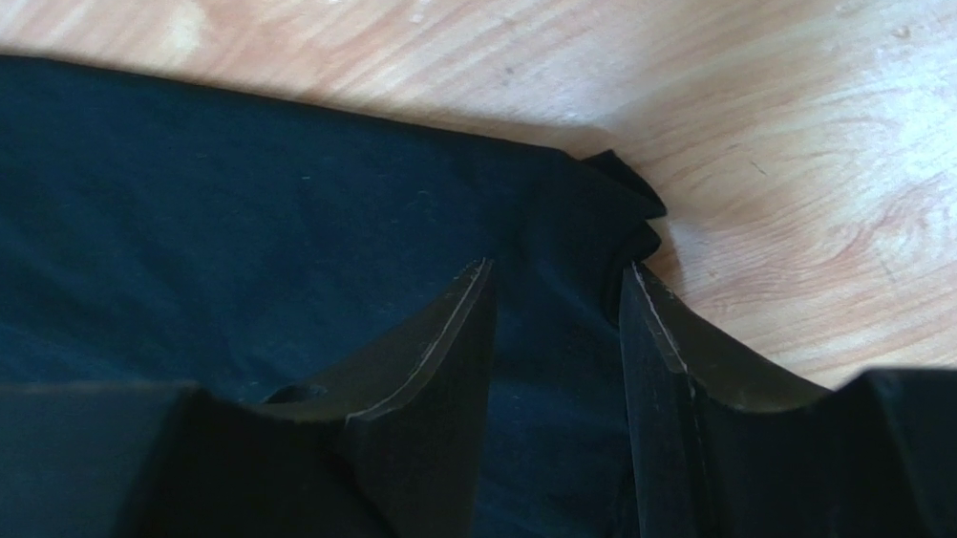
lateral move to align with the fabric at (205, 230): Left by 0.129 m.
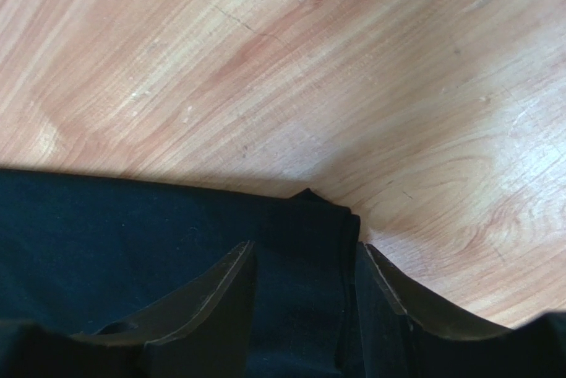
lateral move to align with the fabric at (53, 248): Left by 0.145 m.
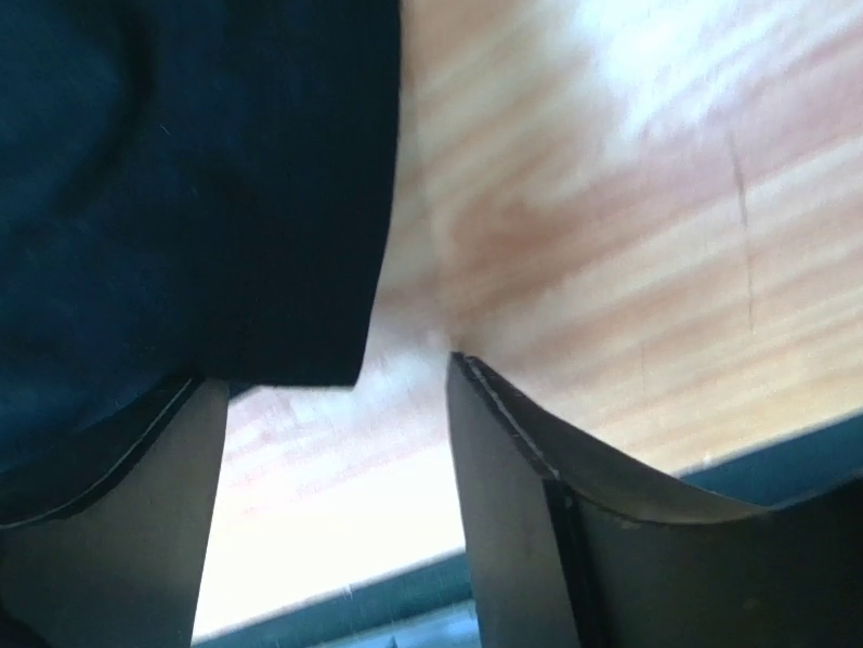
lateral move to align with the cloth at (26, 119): Left by 0.061 m.
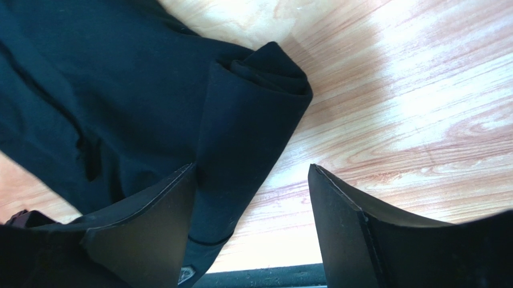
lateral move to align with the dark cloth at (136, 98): Left by 0.088 m.
